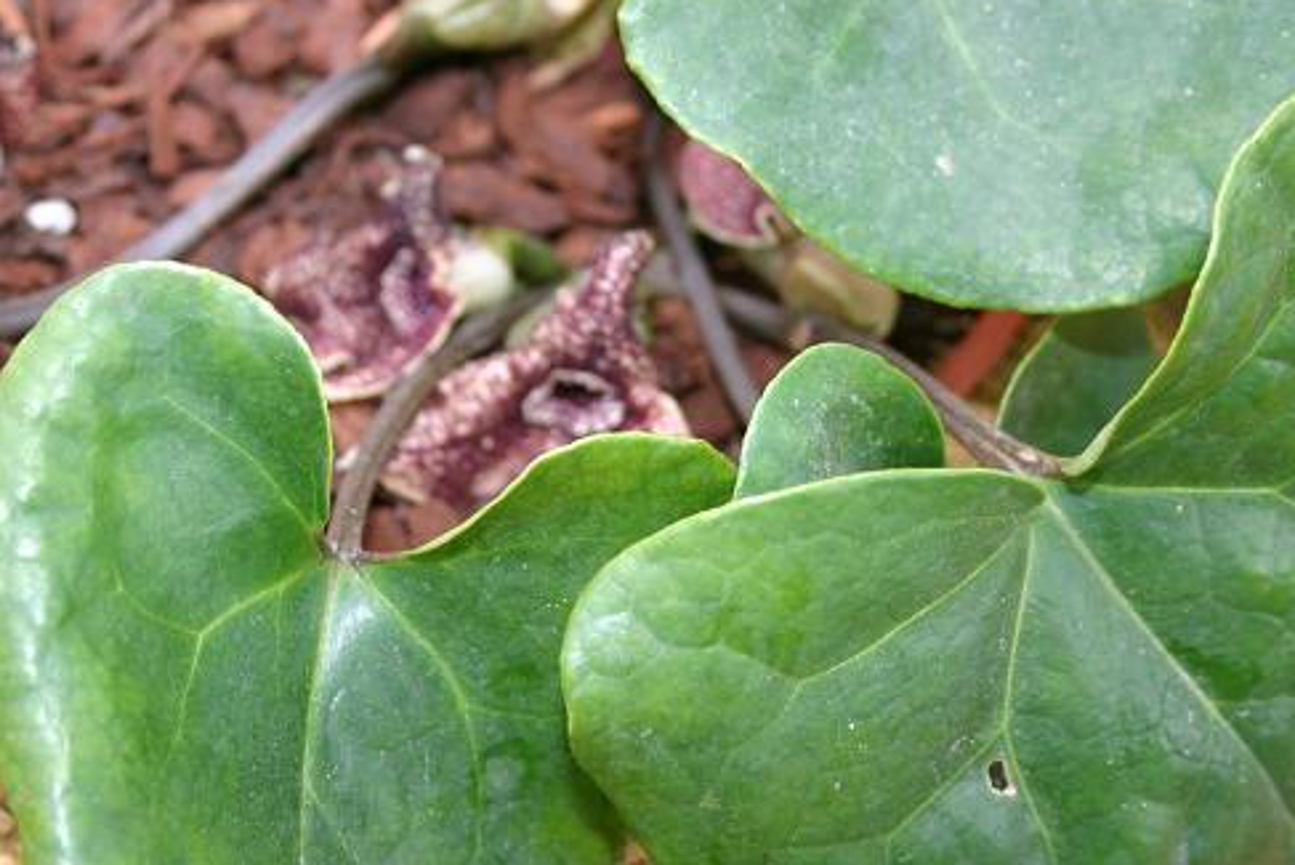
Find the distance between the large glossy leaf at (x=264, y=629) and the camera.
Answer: That's 0.333 meters.
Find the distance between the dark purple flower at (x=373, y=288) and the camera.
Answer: That's 0.412 meters.
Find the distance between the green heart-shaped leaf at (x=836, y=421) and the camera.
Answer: That's 0.335 meters.
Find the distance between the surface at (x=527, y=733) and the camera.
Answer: That's 0.341 meters.
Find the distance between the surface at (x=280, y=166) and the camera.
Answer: That's 0.425 meters.
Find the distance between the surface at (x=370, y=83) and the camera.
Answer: That's 0.432 meters.
